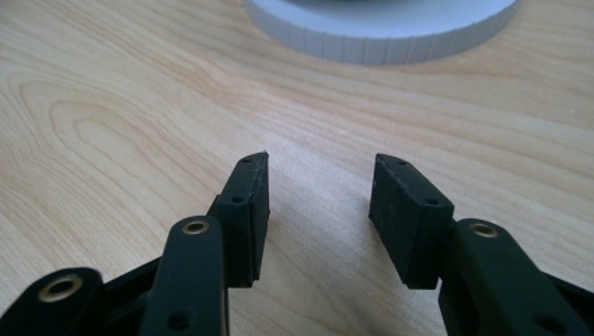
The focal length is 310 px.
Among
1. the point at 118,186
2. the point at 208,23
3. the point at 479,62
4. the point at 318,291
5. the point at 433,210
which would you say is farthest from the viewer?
the point at 208,23

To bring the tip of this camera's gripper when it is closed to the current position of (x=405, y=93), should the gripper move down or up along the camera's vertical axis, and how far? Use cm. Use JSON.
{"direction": "up", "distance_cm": 4.1}

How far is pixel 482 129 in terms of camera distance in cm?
12.5

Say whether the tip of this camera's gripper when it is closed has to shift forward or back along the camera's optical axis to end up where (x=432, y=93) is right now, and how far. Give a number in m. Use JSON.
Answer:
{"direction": "forward", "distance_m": 0.025}

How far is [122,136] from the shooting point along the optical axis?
0.14m

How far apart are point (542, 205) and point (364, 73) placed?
0.09 metres

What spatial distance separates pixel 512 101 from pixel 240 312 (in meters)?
0.14

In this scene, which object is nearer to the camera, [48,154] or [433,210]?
[433,210]

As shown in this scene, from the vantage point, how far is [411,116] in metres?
0.13

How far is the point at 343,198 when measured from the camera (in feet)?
0.37

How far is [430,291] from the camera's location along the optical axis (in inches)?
3.74

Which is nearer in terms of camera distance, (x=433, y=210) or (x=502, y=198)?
(x=433, y=210)

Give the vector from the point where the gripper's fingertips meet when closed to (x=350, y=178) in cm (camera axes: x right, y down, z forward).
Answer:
(1.2, -0.2, 0.5)

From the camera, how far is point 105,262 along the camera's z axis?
0.11 metres

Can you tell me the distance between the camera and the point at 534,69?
141mm

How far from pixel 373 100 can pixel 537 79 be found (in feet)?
0.25

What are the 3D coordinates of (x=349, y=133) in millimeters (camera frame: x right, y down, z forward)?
(22, -14, 129)

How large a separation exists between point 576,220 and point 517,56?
0.276ft

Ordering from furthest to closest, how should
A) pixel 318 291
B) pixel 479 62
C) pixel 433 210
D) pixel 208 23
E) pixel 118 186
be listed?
pixel 208 23 > pixel 479 62 > pixel 118 186 > pixel 318 291 > pixel 433 210

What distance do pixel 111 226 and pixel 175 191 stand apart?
0.087ft

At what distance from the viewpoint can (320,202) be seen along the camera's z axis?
11.4 centimetres

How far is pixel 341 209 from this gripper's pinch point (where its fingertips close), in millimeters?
11

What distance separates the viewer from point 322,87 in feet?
0.47

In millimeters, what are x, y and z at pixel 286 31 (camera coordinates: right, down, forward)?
(-5, -70, 155)

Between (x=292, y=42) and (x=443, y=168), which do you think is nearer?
(x=443, y=168)

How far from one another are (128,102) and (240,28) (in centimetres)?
7.4

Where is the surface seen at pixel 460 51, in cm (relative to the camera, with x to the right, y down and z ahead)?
(8.0, -5.7, 14.8)
